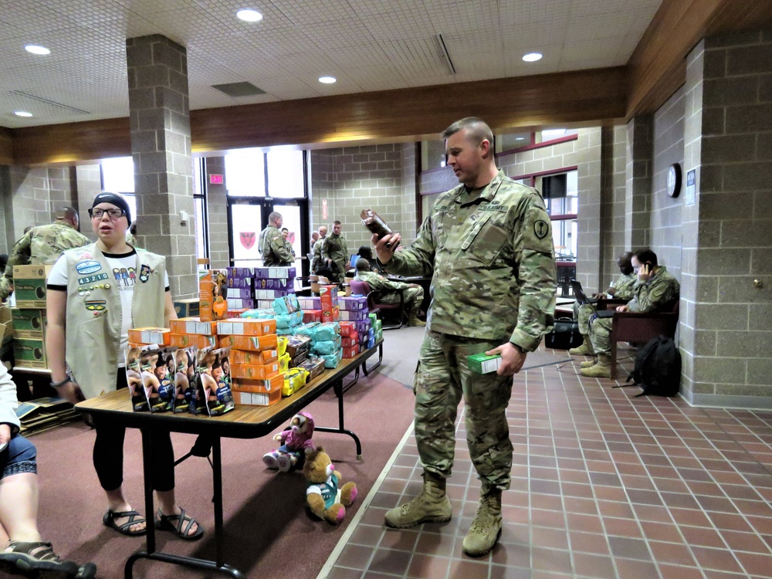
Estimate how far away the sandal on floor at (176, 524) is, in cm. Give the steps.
Opposite edges: (157, 514), (204, 532)
Actual span ~ 22.3 cm
Apparent span = sqrt((204 - 157)**2 + (532 - 514)**2) = 50 px
Focal length ~ 500 px
Distance from the camera = focal length * actual span / apparent span = 500 * 22.3 / 50 = 223.0 cm
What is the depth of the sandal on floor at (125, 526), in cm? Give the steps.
Opposite edges: (102, 522), (145, 522)
Actual span ~ 19.6 cm
Apparent span = 145 - 102 = 43 px
Distance from the camera = focal length * actual span / apparent span = 500 * 19.6 / 43 = 227.9 cm
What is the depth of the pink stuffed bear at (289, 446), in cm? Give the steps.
Opposite edges: (310, 414), (269, 469)
Actual span ~ 38.2 cm
Apparent span = sqrt((310 - 269)**2 + (469 - 414)**2) = 69 px
Distance from the camera = focal length * actual span / apparent span = 500 * 38.2 / 69 = 276.8 cm
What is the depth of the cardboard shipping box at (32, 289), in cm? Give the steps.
Opposite edges: (32, 264), (32, 308)
Actual span ~ 33.5 cm
Apparent span = 308 - 264 = 44 px
Distance from the camera = focal length * actual span / apparent span = 500 * 33.5 / 44 = 380.7 cm
